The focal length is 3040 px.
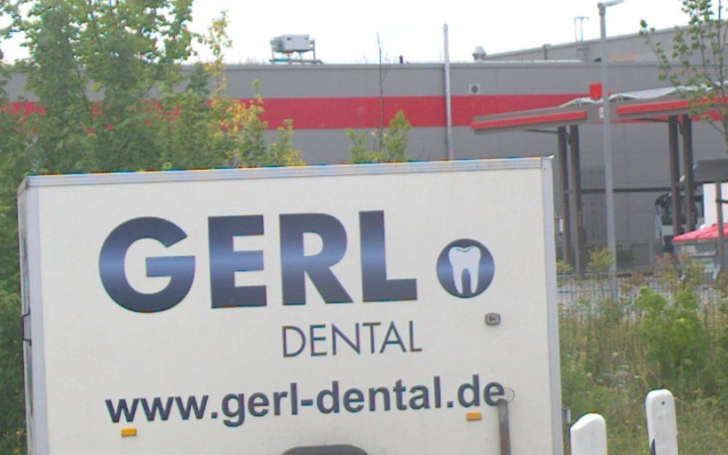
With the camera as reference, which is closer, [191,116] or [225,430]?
[225,430]

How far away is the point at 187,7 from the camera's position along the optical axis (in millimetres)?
33355

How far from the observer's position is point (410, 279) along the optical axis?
49.1 ft

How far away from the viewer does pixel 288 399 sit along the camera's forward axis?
14.9 meters

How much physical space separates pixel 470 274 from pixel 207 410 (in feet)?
4.80

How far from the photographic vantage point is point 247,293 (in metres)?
14.8

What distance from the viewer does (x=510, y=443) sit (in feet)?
49.2

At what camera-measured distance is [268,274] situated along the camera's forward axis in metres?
14.9

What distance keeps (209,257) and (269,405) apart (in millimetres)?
774

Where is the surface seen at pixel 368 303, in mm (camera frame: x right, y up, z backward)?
(25, -371, -14927)

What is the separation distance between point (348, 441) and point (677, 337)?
58.4 feet

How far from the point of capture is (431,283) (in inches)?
590

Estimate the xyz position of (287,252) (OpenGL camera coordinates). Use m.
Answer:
(-0.38, -0.12, -14.91)

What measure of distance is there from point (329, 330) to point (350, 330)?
10 cm

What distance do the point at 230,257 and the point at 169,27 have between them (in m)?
18.6

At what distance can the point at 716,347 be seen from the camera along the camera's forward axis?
106 ft

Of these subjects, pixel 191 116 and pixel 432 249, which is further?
pixel 191 116

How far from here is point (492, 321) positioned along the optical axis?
1502cm

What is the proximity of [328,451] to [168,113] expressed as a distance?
16.3 m

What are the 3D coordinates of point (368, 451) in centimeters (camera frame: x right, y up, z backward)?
(2, -108, -1477)
